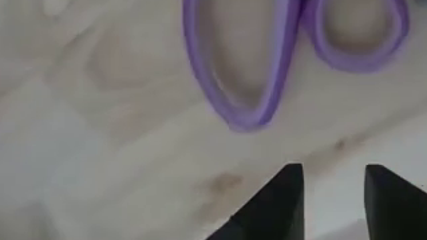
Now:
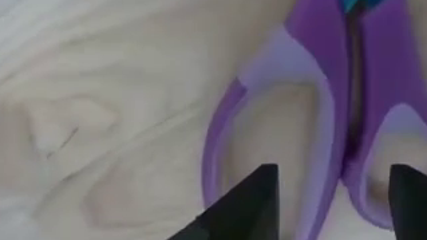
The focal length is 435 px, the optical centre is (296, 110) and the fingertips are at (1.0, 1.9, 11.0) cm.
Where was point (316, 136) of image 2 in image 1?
out of view
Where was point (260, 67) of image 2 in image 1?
out of view
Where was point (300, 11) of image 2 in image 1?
out of view
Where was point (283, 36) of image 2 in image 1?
out of view
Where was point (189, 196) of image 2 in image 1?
[176, 51]
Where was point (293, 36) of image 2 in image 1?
out of view
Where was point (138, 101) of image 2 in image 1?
out of view
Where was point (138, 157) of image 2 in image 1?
[131, 16]
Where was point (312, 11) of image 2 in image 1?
out of view
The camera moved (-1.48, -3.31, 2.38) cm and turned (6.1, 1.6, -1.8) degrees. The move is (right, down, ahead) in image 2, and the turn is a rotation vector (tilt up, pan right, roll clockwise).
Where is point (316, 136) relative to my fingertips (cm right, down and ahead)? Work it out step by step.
Same point in image 1: out of view, so can't triangulate
Depth by eye ≈ 12.1 cm
Right of the camera = (x − centre x) × depth ÷ focal length = (316 − 296) × 12.1 ÷ 435 = 0.6 cm
Down from the camera = (y − centre y) × depth ÷ focal length = (136 − 110) × 12.1 ÷ 435 = 0.7 cm
From the fingertips = (right, down, depth) − fingertips = (0.6, 0.7, 12.1) − (1.0, 1.9, 11.0) = (-0.4, -1.2, 1.1) cm
Would the fingertips close on that exact spot? maybe
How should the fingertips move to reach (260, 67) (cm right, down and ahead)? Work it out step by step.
Same point in image 1: out of view, so can't triangulate
Depth by eye ≈ 10.9 cm
Right of the camera = (x − centre x) × depth ÷ focal length = (260 − 296) × 10.9 ÷ 435 = -0.9 cm
Down from the camera = (y − centre y) × depth ÷ focal length = (67 − 110) × 10.9 ÷ 435 = -1.1 cm
From the fingertips = (right, down, depth) − fingertips = (-0.9, -1.1, 10.9) − (1.0, 1.9, 11.0) = (-1.9, -3.0, -0.1) cm
Would the fingertips close on that exact spot? no
